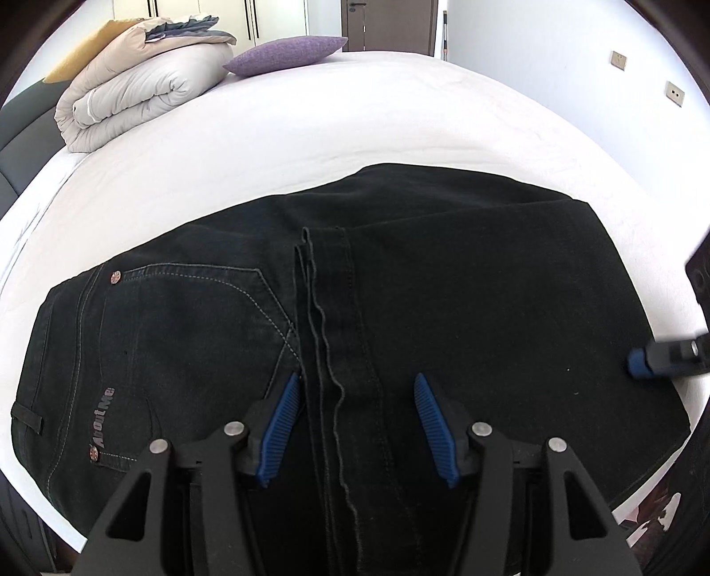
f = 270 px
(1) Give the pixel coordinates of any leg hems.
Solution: (324, 310)
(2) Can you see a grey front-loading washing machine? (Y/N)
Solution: N
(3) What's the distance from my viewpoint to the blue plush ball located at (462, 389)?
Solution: not in the image
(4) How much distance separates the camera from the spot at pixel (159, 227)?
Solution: about 238 mm
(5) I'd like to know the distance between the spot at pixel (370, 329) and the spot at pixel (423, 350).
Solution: about 27 mm
